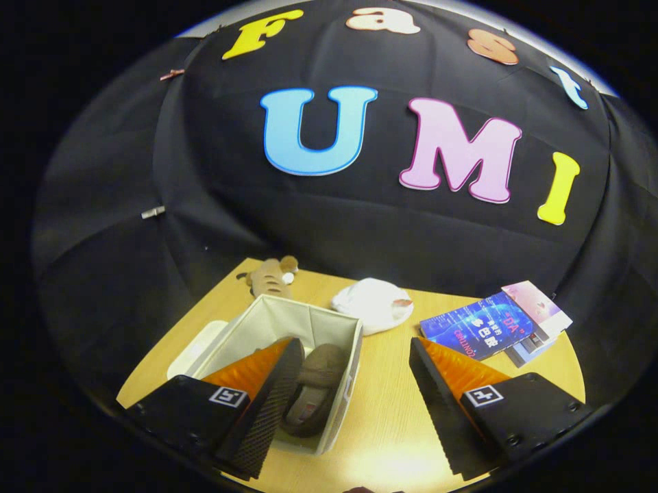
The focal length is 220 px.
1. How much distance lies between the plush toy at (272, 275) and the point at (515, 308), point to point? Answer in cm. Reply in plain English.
The direct distance between the plush toy at (272, 275) and the point at (515, 308) works out to 68.5 centimeters.
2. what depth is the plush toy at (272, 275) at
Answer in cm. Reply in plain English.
The plush toy at (272, 275) has a depth from the camera of 63.4 centimeters.
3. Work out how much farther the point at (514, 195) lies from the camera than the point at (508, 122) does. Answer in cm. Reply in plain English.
From the viewpoint, the point at (514, 195) is farther than the point at (508, 122) by approximately 10.9 centimeters.
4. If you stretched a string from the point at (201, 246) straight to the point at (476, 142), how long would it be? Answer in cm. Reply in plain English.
Straight-line distance, the point at (201, 246) to the point at (476, 142): 110.8 centimeters.
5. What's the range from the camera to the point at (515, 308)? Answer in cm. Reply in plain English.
The point at (515, 308) has a depth from the camera of 41.1 centimeters.
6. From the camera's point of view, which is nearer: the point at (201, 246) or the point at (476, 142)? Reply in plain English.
Looking at the point at (201, 246) and the point at (476, 142), what sits nearer the lens is the point at (476, 142).
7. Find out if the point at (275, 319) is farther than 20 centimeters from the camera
Yes
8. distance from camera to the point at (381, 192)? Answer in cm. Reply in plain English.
In this image, the depth of the point at (381, 192) is roughly 61.8 centimeters.
